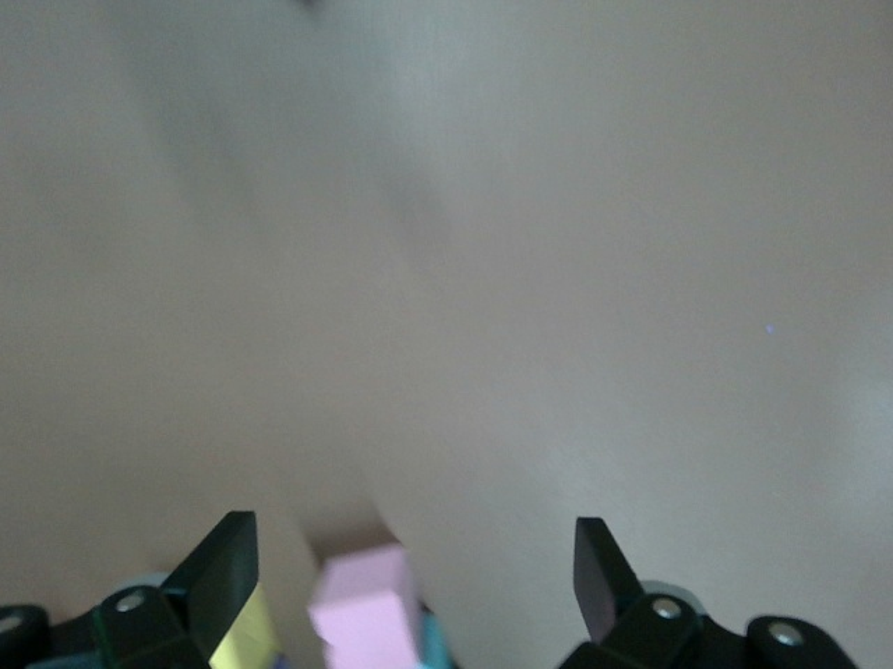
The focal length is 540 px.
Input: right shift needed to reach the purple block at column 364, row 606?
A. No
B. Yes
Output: A. No
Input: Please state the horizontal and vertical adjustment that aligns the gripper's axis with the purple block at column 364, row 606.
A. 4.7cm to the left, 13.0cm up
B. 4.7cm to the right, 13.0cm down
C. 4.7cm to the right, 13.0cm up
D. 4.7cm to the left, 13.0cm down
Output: D. 4.7cm to the left, 13.0cm down
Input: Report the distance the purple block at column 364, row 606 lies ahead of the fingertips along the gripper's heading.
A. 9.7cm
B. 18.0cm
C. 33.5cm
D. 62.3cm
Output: B. 18.0cm
